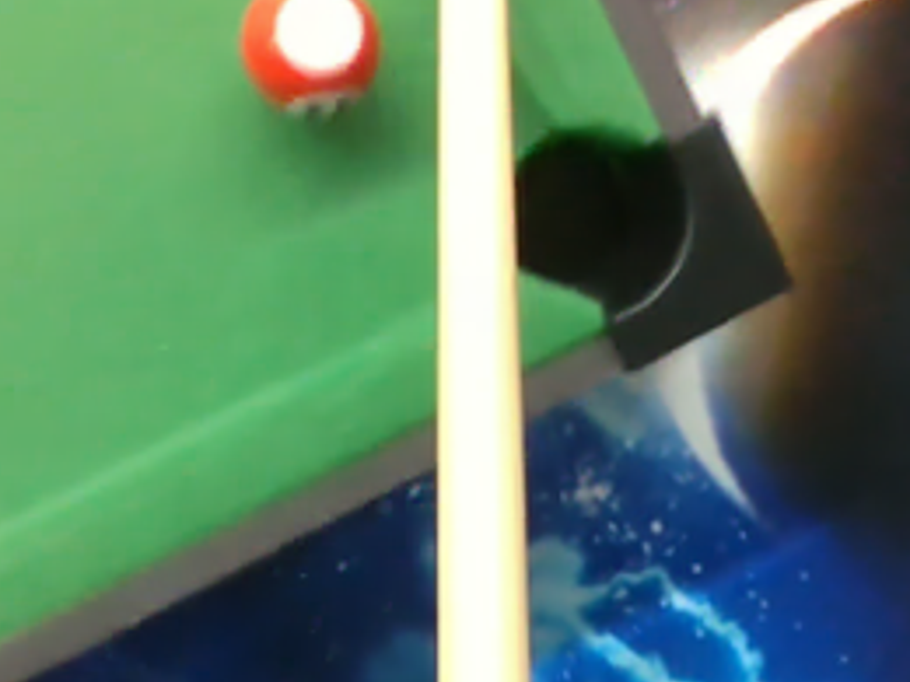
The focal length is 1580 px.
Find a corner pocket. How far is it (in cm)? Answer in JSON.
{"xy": [589, 208], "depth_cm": 32.7}
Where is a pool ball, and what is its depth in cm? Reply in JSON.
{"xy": [316, 40], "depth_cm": 27.3}
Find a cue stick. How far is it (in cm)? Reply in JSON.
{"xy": [484, 403], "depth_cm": 18.7}
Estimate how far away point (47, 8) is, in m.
0.293
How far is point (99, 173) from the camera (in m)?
0.299
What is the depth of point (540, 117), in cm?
31.0
